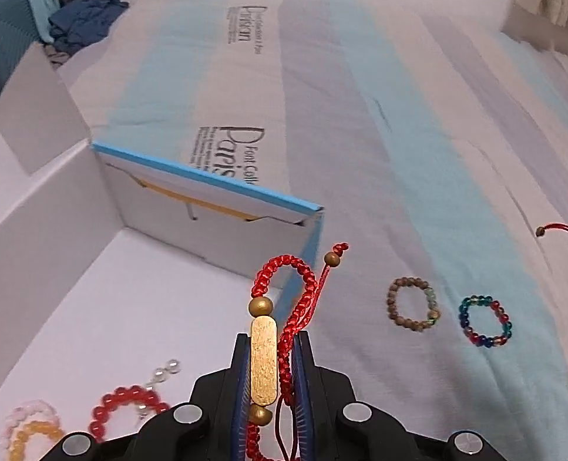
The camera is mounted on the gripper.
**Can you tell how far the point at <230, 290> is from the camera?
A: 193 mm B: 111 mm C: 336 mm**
C

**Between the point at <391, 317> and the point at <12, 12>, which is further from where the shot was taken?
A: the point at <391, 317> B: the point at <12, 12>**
B

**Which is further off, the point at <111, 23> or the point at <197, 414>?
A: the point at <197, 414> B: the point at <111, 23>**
B

